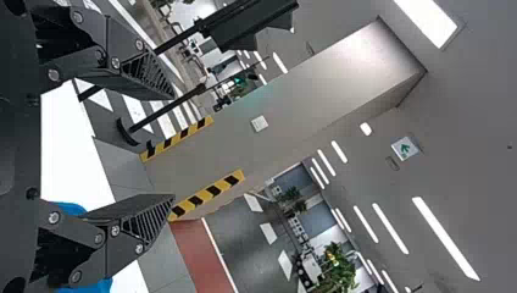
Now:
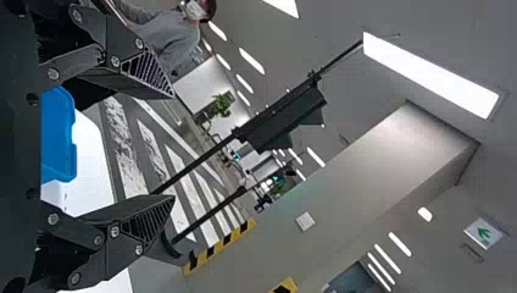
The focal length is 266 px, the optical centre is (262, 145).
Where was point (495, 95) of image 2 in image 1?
[454, 26]
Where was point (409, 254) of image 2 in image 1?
[345, 161]
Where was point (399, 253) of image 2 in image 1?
[337, 159]
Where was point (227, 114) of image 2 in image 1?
[190, 0]
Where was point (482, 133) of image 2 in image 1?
[432, 62]
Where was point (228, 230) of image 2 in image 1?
[185, 125]
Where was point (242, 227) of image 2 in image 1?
[199, 123]
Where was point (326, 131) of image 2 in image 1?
[294, 37]
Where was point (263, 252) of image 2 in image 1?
[218, 147]
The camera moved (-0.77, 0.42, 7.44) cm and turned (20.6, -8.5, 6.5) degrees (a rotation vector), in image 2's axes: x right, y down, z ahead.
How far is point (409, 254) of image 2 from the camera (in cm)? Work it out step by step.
In image 1: (345, 161)
Lens distortion: small
With the camera's turn undone = (345, 161) rotated by (-20.6, 8.5, -6.5) degrees = (408, 254)
Shift in x = 408 − 409 = -1 px, too small to triangulate
Depth by eye ≈ 578.9 cm
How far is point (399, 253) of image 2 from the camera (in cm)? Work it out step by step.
In image 1: (337, 159)
Lens distortion: small
With the camera's turn undone = (337, 159) rotated by (-20.6, 8.5, -6.5) degrees = (398, 252)
Shift in x = 398 − 399 = -1 px, too small to triangulate
Depth by eye ≈ 632.1 cm
